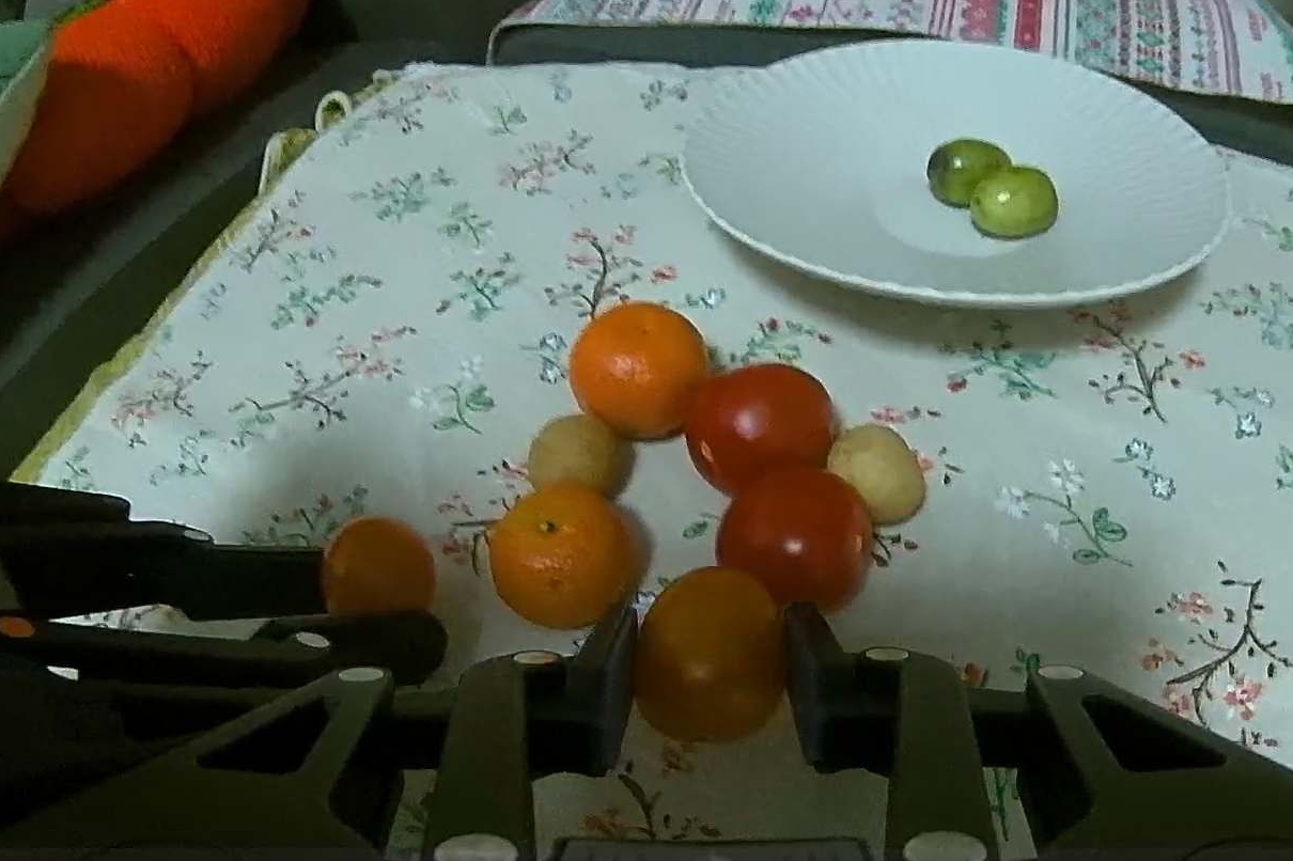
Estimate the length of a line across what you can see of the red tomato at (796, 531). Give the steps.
True size: about 3.6 cm
Endpoints: (739, 494), (863, 576)
Apparent size = sqrt((863 - 739)^2 + (576 - 494)^2) = 149 px
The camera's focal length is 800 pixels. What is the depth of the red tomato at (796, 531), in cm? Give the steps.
Depth = focal length * true size / apparent size = 800 * 3.6 / 149 = 19.3 cm
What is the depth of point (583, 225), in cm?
33.3
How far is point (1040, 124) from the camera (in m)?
0.32
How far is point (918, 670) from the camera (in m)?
0.09
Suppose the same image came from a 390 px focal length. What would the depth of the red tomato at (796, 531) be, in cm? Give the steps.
Depth = focal length * true size / apparent size = 390 * 3.6 / 149 = 9.4 cm
